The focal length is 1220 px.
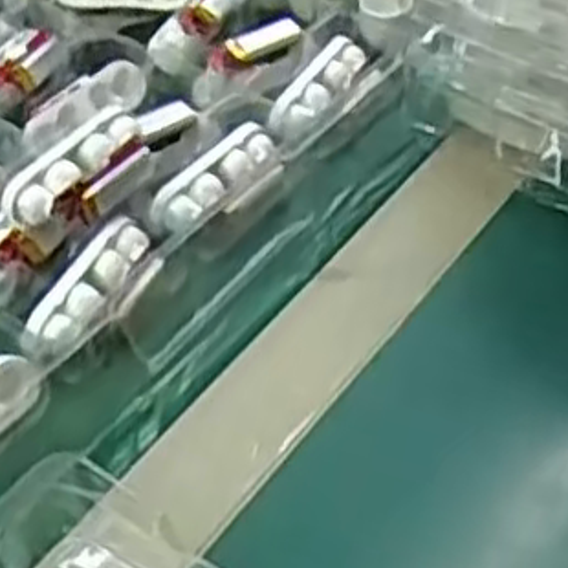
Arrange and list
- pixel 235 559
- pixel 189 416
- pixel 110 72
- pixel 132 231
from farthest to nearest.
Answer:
1. pixel 110 72
2. pixel 132 231
3. pixel 189 416
4. pixel 235 559

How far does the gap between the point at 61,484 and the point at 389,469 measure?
103mm

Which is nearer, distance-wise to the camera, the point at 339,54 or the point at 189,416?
the point at 189,416

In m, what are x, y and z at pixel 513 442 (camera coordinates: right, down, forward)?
(0.076, 0.052, 0.406)

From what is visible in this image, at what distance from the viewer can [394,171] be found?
511 mm

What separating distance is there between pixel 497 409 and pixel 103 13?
10.85 inches

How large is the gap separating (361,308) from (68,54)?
193 millimetres

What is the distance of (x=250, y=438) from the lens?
424mm

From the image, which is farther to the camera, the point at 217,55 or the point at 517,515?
the point at 217,55

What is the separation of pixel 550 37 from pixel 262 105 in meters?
0.127

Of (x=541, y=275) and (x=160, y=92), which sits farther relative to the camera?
(x=160, y=92)

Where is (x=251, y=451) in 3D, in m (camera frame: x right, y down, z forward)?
(-0.010, 0.056, 0.420)

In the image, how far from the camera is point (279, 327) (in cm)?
44.8

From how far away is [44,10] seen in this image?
580 mm

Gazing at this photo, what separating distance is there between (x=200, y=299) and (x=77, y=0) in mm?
174

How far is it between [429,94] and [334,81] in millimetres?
56

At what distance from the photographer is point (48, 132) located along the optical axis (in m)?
0.522

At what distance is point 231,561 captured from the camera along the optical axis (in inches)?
15.23

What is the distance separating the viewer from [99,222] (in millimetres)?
469

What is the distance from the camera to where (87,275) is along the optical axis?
46.2 cm

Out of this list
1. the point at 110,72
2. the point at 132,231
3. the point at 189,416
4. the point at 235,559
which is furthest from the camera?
the point at 110,72

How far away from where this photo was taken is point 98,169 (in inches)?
18.52

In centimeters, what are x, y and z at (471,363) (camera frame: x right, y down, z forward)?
(6.5, 2.7, 42.5)
